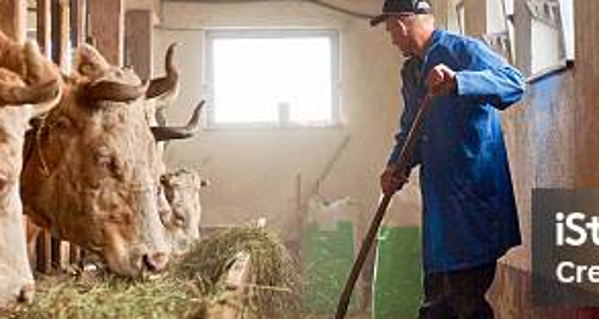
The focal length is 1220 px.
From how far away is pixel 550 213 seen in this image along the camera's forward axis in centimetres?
664

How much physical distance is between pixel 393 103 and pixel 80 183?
892 centimetres

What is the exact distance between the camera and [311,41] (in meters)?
14.2

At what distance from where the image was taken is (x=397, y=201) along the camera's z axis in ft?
34.4

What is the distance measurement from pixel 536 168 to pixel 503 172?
3.19ft

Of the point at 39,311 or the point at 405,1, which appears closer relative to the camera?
the point at 39,311

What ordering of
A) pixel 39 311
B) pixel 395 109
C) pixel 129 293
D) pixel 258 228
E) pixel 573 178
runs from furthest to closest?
1. pixel 395 109
2. pixel 258 228
3. pixel 573 178
4. pixel 129 293
5. pixel 39 311

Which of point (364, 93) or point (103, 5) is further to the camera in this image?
point (364, 93)

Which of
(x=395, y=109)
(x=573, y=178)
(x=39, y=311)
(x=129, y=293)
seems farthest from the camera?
(x=395, y=109)

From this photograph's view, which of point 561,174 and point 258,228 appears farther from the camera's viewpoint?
point 258,228

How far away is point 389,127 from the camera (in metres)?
14.0

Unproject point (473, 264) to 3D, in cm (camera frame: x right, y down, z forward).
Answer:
(89, 54, 620)

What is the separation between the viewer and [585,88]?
19.5 feet

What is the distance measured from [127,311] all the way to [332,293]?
8.34 metres

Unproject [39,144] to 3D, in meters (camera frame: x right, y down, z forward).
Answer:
(-1.10, -0.07, 5.32)

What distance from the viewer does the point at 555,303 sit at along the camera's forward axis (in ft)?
21.2

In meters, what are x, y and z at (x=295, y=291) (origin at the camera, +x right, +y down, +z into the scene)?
(-0.03, 0.96, 8.99)

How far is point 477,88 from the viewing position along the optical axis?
230 inches

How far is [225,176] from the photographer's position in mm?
13966

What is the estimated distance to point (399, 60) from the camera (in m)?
14.1

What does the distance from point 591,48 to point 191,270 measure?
9.32 feet

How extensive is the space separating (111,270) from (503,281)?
3.68 meters

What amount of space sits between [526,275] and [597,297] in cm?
202
